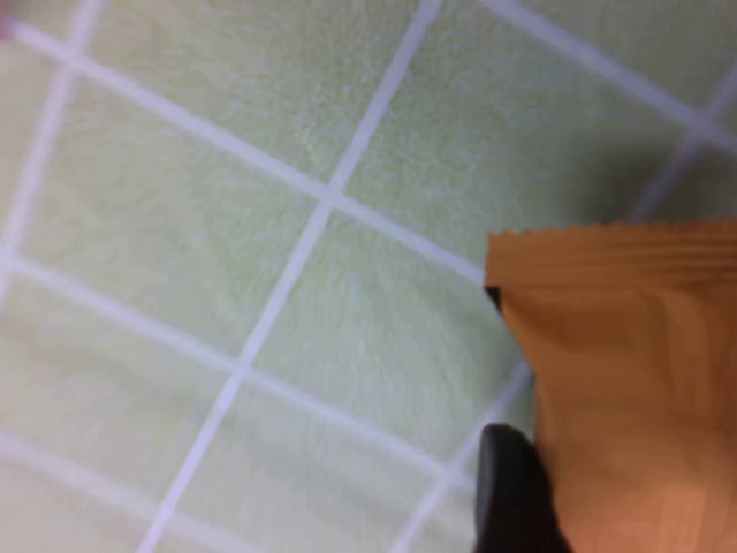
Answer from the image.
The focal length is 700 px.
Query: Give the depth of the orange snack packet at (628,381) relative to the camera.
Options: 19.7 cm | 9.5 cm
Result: 9.5 cm
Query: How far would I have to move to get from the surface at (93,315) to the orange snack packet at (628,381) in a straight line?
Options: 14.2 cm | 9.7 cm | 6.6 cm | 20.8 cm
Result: 9.7 cm
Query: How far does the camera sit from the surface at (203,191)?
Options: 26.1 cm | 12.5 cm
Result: 12.5 cm
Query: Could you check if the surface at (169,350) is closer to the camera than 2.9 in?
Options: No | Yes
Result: No
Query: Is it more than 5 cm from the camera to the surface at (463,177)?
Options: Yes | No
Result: Yes
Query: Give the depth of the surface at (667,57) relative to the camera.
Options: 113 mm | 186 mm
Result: 113 mm
